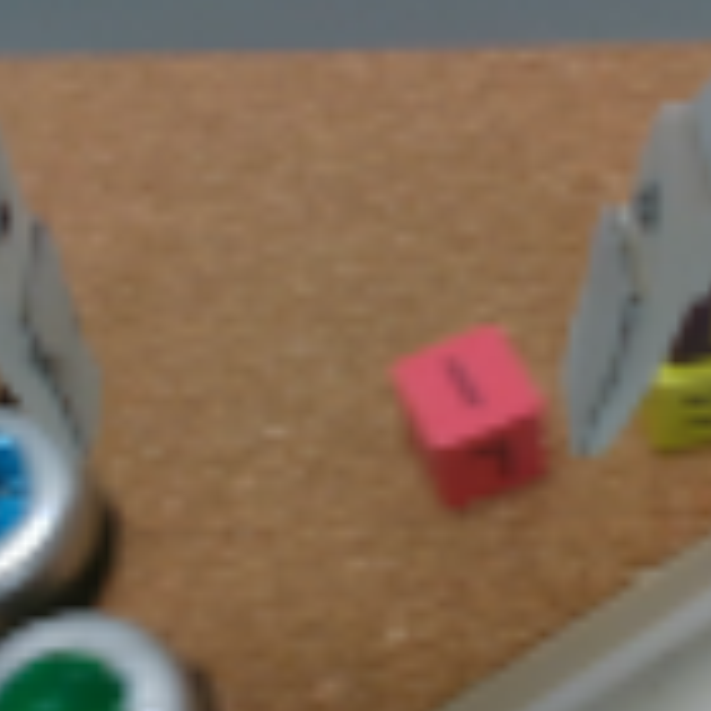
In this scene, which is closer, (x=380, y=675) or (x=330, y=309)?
(x=380, y=675)

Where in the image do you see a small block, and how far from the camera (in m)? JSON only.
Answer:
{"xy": [462, 411], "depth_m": 0.303}

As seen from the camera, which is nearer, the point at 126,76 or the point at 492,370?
the point at 492,370

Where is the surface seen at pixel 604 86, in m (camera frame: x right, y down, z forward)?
(0.097, -0.106, 0.425)

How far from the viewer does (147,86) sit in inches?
18.57

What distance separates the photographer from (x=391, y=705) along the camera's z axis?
11.50 inches

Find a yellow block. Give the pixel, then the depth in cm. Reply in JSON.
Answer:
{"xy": [695, 411], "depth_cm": 31.0}

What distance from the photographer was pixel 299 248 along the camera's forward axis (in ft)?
1.311

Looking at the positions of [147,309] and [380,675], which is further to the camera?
[147,309]

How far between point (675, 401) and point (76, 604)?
0.188m

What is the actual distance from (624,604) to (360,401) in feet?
0.346

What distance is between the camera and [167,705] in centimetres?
26.7

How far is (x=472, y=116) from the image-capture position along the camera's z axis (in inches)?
16.81

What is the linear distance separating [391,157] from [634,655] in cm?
20.7

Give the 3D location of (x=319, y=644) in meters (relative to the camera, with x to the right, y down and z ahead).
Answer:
(-0.010, 0.084, 0.306)

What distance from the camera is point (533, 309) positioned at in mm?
365

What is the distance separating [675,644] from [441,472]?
0.473 ft

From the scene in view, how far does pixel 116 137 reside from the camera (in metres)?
0.455

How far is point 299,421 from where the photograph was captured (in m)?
0.353
